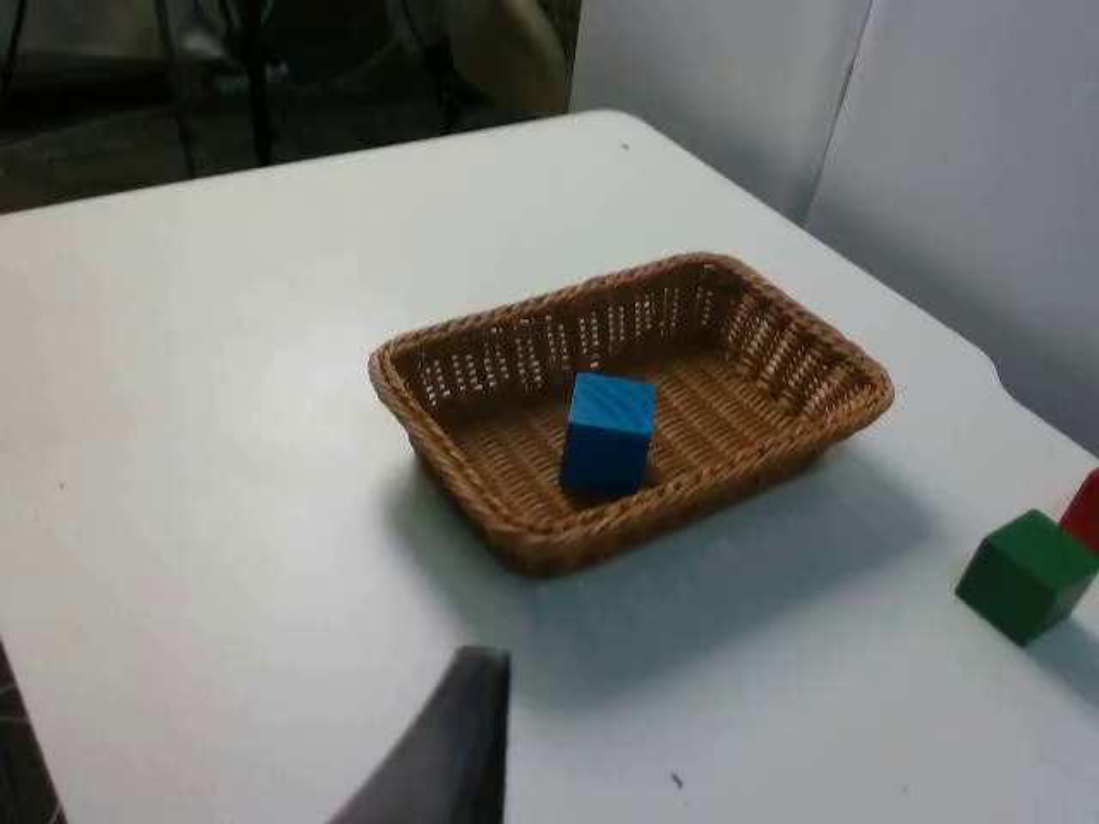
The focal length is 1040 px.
Sweeping your gaze up the frame from its lower edge, which would you notice first, the green cube near (1027, 574) or the blue cube near (612, 411)? Format: JSON
=> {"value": "the green cube"}
Which edge of the image, left or right, should be trimmed inward to remove the green cube near (1027, 574) while keeping the blue cube near (612, 411)? Format: JSON
=> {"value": "right"}
Would a computed width ratio of the blue cube near (612, 411) over the wicker basket near (761, 385) below one be a mistake? Format: JSON
=> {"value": "no"}
Would rotating the camera to the left push the green cube near (1027, 574) further from the centre of view? Format: JSON
=> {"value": "yes"}
If the camera pans steadily, which direction, left or right, keeps the wicker basket near (761, 385) in view the longest? Format: JSON
=> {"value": "right"}
Tearing strips off a print of this image starting at its top, which of the blue cube near (612, 411) or the green cube near (1027, 574) is torn away first? Format: JSON
=> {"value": "the blue cube"}
